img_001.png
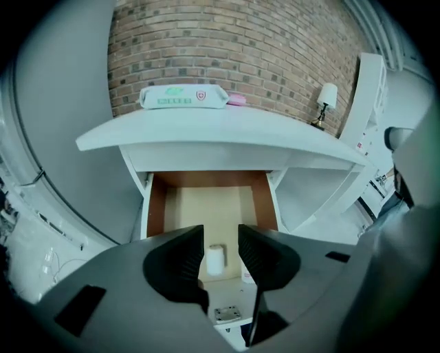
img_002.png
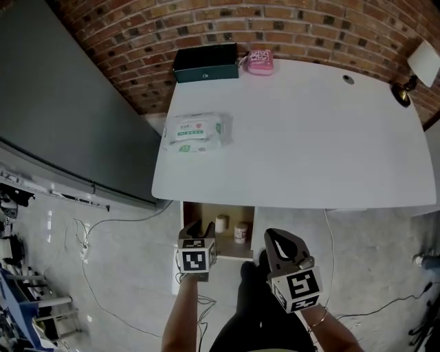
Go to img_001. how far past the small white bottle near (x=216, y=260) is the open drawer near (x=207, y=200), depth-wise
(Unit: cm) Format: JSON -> {"answer_cm": 9.7}
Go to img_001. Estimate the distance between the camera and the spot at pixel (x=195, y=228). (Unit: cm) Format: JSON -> {"answer_cm": 8.7}
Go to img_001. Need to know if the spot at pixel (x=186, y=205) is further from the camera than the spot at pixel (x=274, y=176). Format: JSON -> {"answer": true}
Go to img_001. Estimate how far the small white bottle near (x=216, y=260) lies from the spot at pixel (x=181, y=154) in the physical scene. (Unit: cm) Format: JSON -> {"answer_cm": 23.6}
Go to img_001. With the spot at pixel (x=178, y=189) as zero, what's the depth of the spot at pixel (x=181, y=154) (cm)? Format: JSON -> {"answer_cm": -14.8}
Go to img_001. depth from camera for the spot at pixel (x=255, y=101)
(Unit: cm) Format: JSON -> {"answer_cm": 60.1}
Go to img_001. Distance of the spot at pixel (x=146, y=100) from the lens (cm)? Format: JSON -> {"answer_cm": 16.4}
